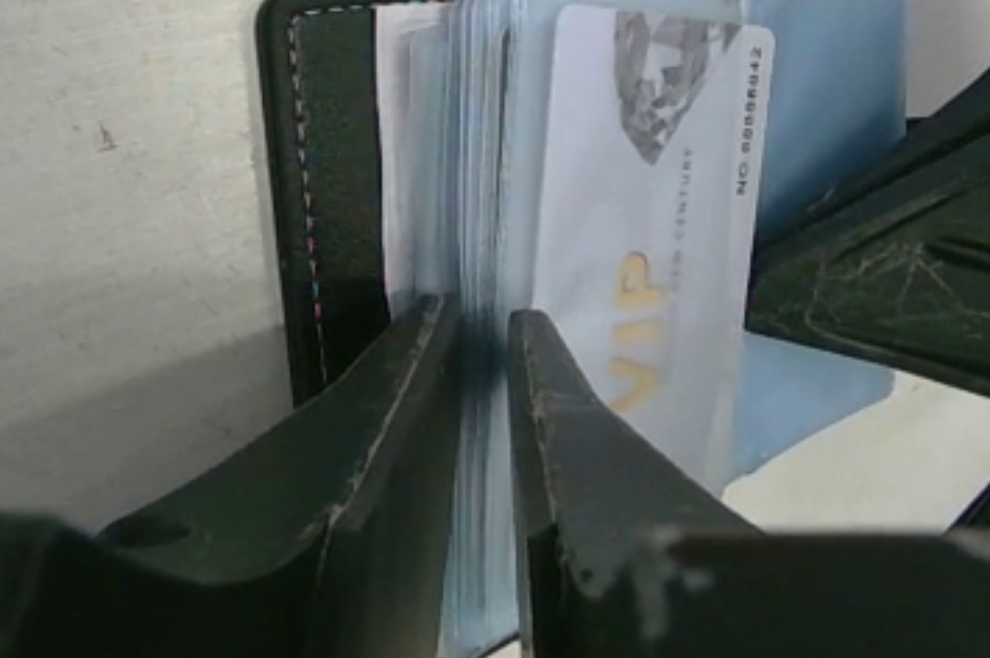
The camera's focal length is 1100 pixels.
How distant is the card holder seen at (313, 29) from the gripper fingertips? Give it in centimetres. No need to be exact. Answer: approx. 5 cm
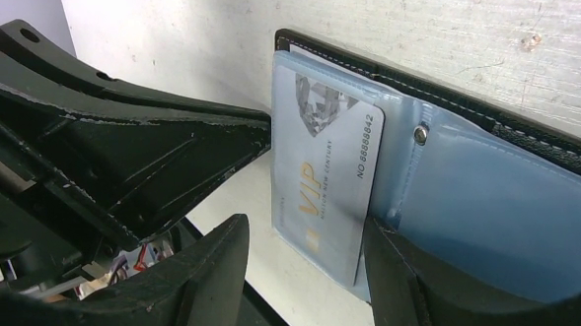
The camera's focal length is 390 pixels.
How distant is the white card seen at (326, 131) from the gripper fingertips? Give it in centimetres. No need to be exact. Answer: approx. 4 cm
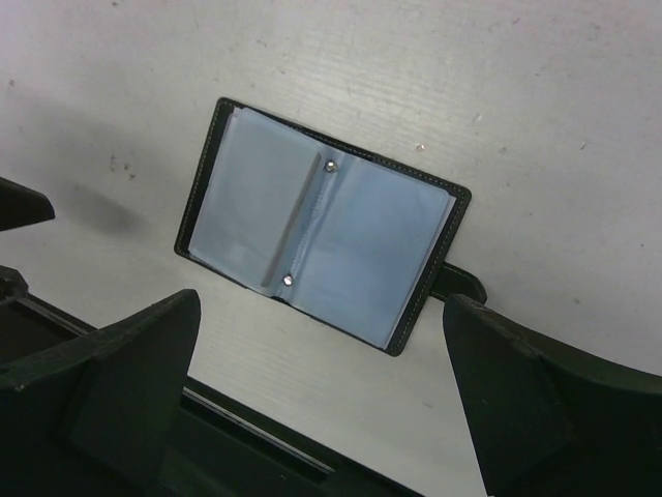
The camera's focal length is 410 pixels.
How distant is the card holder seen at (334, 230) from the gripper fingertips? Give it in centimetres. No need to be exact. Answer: approx. 9 cm
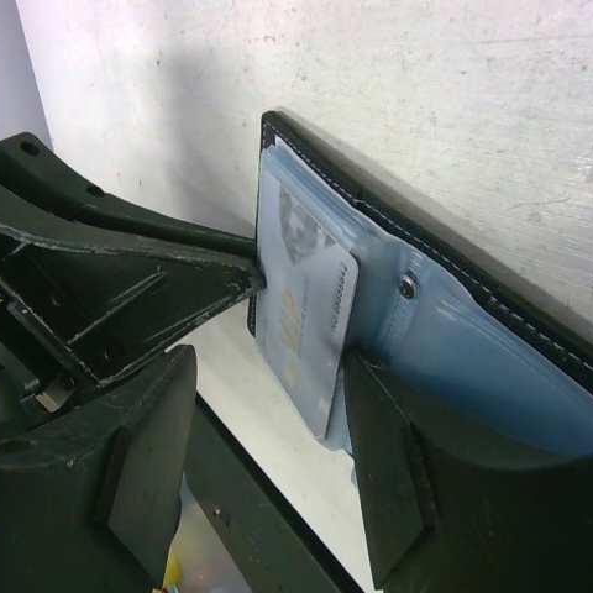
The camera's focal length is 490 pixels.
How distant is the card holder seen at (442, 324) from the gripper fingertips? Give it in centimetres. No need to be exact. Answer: approx. 6 cm
